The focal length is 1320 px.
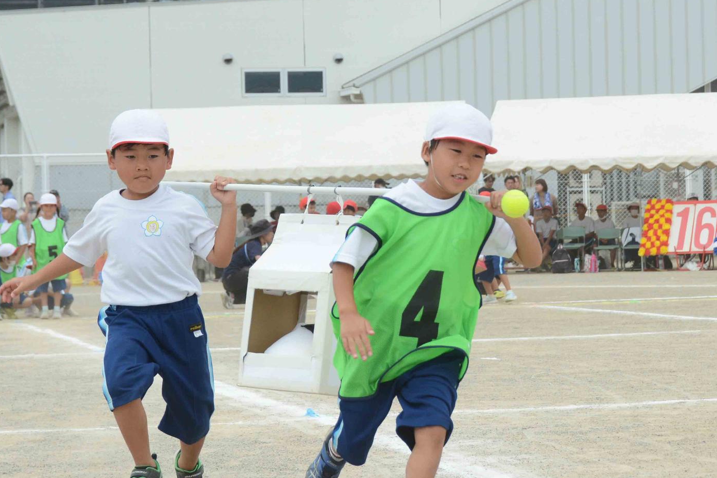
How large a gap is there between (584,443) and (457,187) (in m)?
2.47

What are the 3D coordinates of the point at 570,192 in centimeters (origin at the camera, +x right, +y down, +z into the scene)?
(463, -101, 2886)

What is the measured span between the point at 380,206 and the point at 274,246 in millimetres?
778

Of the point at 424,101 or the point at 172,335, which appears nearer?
the point at 172,335

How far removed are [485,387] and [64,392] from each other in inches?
116

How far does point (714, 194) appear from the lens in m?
30.3

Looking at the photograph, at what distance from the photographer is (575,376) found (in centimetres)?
952

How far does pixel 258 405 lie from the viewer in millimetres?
8434

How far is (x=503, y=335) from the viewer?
42.6ft

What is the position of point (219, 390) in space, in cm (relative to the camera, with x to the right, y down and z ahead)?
(-98, 107, 924)

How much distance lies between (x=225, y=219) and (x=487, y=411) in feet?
10.5

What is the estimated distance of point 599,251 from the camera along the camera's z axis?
2663 centimetres

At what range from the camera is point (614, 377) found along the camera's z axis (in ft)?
30.7

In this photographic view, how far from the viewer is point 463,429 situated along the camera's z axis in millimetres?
7250

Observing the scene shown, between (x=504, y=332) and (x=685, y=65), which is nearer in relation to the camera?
(x=504, y=332)

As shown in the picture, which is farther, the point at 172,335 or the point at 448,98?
the point at 448,98

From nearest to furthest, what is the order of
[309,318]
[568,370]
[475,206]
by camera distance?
[475,206] < [568,370] < [309,318]

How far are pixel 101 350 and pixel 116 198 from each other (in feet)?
23.5

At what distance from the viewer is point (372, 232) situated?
15.3ft

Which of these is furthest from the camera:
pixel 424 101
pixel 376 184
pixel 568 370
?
pixel 424 101

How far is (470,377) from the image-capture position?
31.5 ft

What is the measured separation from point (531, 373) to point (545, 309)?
21.5ft

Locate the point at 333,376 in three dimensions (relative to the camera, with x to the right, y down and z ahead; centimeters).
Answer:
(-10, 54, 521)
